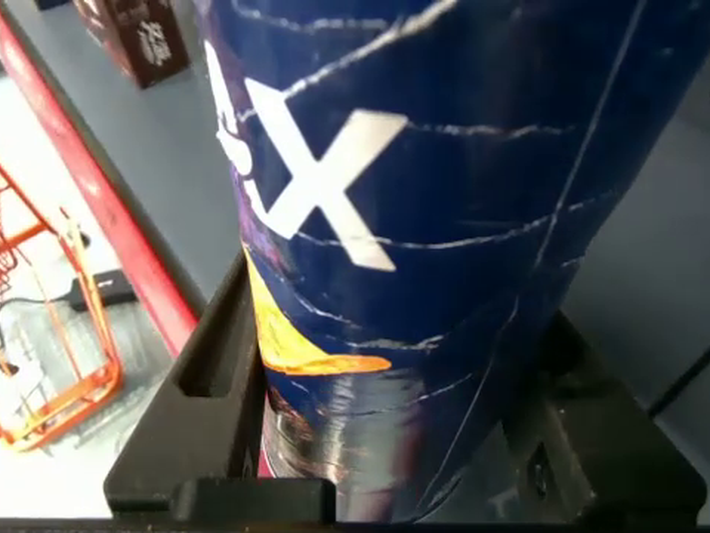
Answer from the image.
> Depth reading at pixel (40, 172)?
147.6 centimetres
> Depth reading at pixel (394, 219)?
5.6 centimetres
> Depth reading at pixel (132, 153)?
32.6 centimetres
> Depth reading at pixel (579, 302)?
24.4 centimetres
> Depth reading at pixel (462, 412)?
8.7 centimetres
